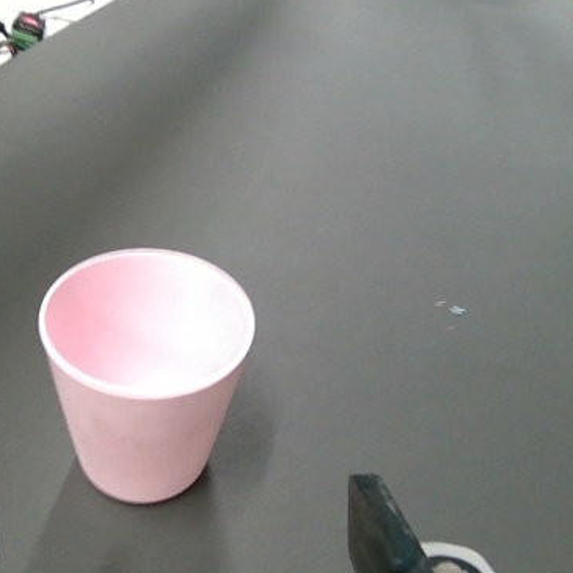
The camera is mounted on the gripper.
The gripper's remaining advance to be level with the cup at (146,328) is 93 millimeters.
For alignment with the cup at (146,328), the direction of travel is left.
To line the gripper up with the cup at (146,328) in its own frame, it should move 17 millimeters to the left and 37 millimeters up.
